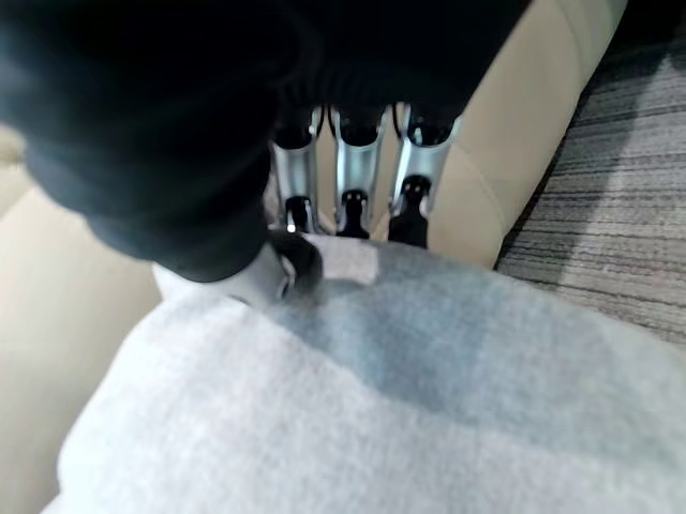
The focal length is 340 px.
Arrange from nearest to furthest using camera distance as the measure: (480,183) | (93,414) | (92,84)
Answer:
1. (92,84)
2. (93,414)
3. (480,183)

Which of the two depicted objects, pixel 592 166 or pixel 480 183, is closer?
pixel 480 183

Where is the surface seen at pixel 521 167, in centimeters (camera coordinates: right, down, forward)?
(21.1, -11.5, 36.9)

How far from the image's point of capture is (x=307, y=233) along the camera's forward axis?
13.8cm

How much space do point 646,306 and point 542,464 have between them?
13.34 inches

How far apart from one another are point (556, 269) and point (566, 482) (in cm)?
38.7

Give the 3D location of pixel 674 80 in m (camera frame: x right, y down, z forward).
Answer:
(0.438, -0.243, 0.415)

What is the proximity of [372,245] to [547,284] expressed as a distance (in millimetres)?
360

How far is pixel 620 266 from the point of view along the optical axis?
1.147ft

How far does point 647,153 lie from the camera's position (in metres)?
0.392

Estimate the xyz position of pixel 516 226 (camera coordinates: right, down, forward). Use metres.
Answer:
(0.263, -0.065, 0.472)

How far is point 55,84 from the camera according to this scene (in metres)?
0.042

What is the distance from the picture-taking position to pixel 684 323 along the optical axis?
0.287 m

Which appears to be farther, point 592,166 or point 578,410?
point 592,166

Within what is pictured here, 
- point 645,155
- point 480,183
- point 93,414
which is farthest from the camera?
point 645,155

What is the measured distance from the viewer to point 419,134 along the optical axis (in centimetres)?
11.2

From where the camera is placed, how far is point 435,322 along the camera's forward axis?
0.109m

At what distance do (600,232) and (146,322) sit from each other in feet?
1.509

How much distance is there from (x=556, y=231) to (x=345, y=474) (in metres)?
0.450

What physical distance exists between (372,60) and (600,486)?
105mm

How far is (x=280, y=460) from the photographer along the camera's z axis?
0.301ft

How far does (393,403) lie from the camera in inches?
3.77

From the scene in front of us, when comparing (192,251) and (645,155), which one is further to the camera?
(645,155)
